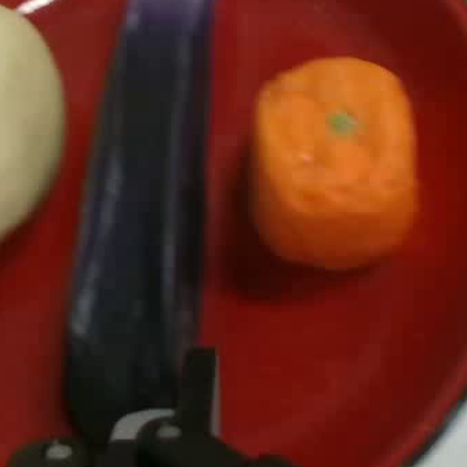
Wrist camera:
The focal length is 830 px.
* **the orange block at pixel column 335, row 163 width (real):** 2 in
* **the aubergine at pixel column 142, row 197 depth estimate:** 10 in
* **the orange block at pixel column 335, row 163 range from camera:** 9 in
